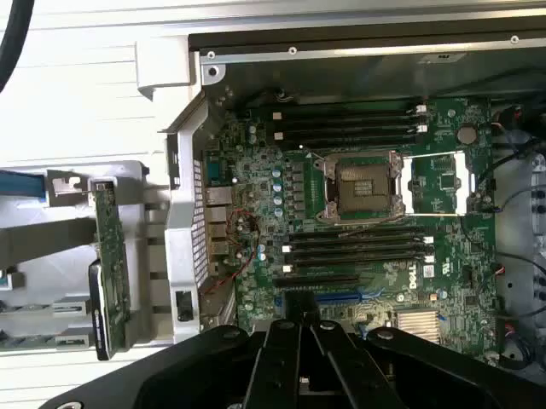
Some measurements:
Between the surface at (148, 340) and the surface at (280, 86), the one lying at greater depth is the surface at (148, 340).
As far as I can tell, the surface at (324, 160) is 0.358 meters from the camera.
In camera coordinates, the surface at (217, 213) has a depth of 0.336 meters.
Comparing the surface at (41, 18) with the surface at (290, 38), the nearer to the camera is the surface at (290, 38).
The surface at (424, 101) sits 0.356 meters from the camera.
The estimated distance from the surface at (217, 213) to the surface at (424, 101) is 0.249 meters.
